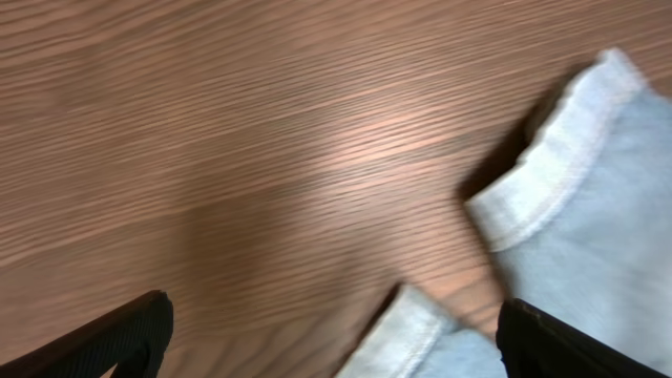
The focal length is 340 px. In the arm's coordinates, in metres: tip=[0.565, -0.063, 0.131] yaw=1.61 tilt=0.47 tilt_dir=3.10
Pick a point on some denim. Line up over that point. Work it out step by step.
Denim: pixel (572, 214)
Going straight down, the gripper lands at: (327, 242)
Gap right in the picture ≈ 0.171 m
Gap up in the picture ≈ 0.019 m
Picture right, in the arm's axes = (cos(yaw), sin(yaw)) = (cos(1.61), sin(1.61)) = (-0.039, 0.999)
Picture up, in the arm's axes = (-sin(yaw), cos(yaw)) = (-0.999, -0.039)
Move = gap right · picture right + gap up · picture up = 0.171 · (-0.039, 0.999) + 0.019 · (-0.999, -0.039) = (-0.026, 0.170) m
Goal = tip + move = (0.565, -0.063) + (-0.026, 0.170) = (0.539, 0.107) m
Distance to move = √((-0.026)² + 0.170²) = 0.172 m
Already lined up (within 0.02 m)? 0.172 ≥ 0.02, so no
